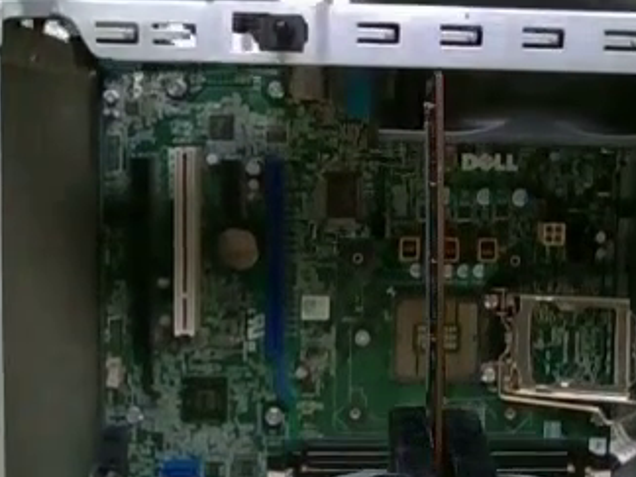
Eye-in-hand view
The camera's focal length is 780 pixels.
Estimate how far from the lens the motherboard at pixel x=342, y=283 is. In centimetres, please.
From the lens, the motherboard at pixel x=342, y=283 is about 37 centimetres away.
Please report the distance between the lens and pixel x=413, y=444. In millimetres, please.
Pixel x=413, y=444 appears at a camera distance of 143 millimetres.
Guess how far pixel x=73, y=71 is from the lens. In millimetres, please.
The depth of pixel x=73, y=71 is 339 millimetres.
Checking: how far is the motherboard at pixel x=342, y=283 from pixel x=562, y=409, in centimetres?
distance from the motherboard at pixel x=342, y=283 to pixel x=562, y=409 is roughly 12 centimetres
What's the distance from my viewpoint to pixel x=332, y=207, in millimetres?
Pixel x=332, y=207 has a depth from the camera of 367 millimetres.
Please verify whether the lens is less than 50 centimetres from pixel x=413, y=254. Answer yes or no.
yes
